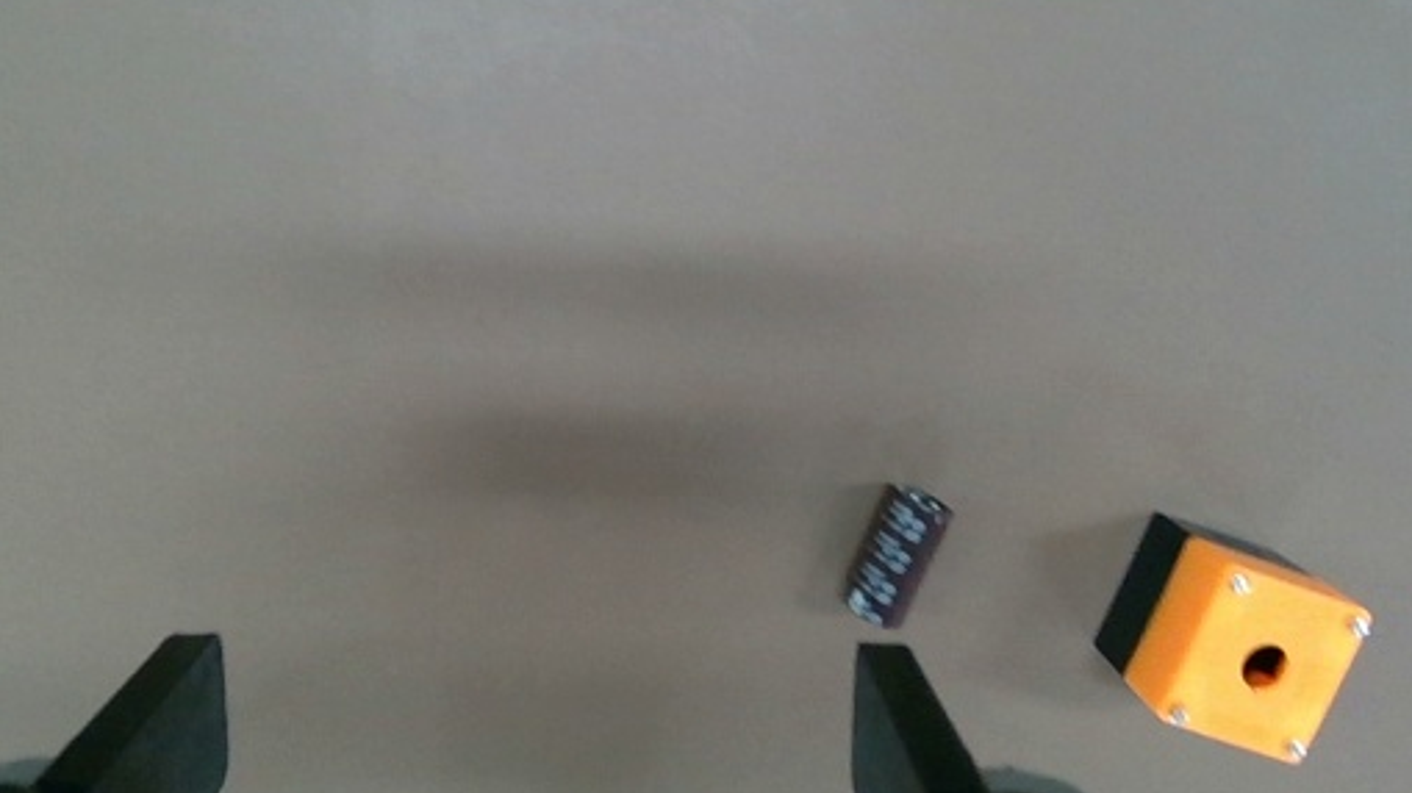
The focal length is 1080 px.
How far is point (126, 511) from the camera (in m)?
0.500
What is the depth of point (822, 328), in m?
0.496
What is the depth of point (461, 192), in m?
0.479
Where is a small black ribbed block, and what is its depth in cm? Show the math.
Location: (900, 558)
Edges: (866, 619), (922, 492)
Apparent span = sqrt((922 - 866)^2 + (619 - 492)^2) = 139 px
Actual span: about 6.5 cm
Distance from the camera = focal length * actual span / apparent span = 1080 * 6.5 / 139 = 50.5 cm
